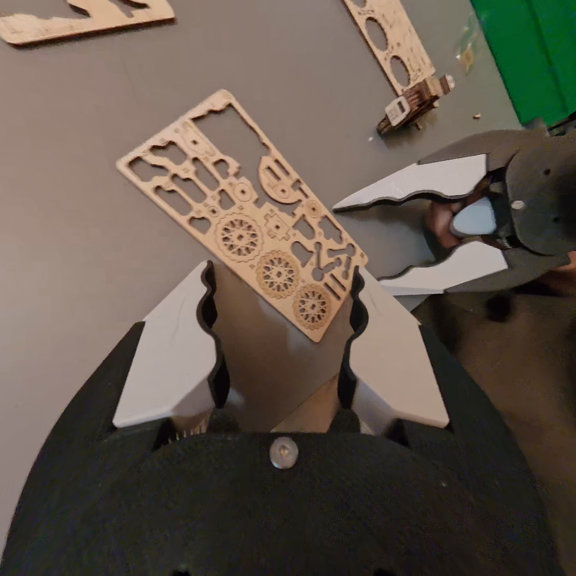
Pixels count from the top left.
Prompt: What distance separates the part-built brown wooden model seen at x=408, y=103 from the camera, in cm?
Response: 19.8 cm

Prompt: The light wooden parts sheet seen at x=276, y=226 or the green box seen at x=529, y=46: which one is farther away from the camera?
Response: the green box

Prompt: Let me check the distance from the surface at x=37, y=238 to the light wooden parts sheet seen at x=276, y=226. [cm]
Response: 12.7 cm

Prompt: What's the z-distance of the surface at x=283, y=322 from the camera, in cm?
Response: 17.2 cm

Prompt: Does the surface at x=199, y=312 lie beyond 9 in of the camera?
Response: no

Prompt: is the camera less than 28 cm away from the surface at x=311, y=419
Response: yes

